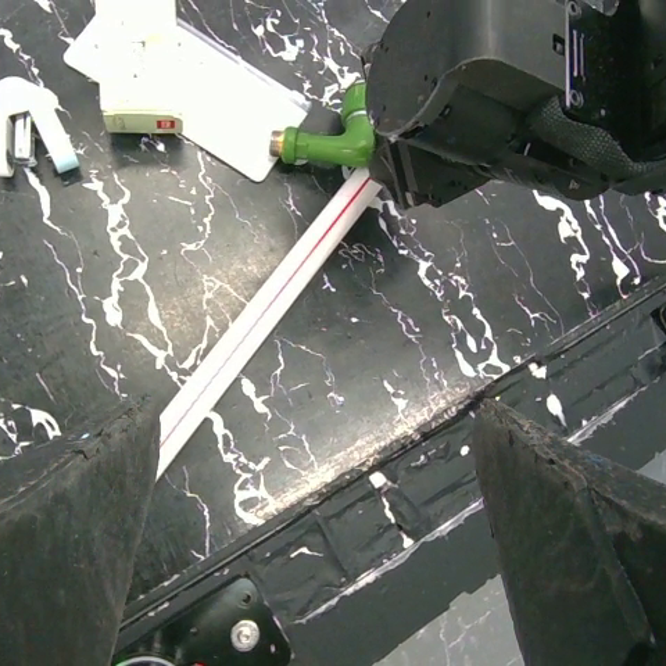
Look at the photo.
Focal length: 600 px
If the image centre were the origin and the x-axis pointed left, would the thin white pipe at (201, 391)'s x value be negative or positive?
Positive
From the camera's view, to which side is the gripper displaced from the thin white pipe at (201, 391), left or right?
Right
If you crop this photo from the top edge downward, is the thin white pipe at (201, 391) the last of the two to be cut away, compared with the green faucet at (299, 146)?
Yes
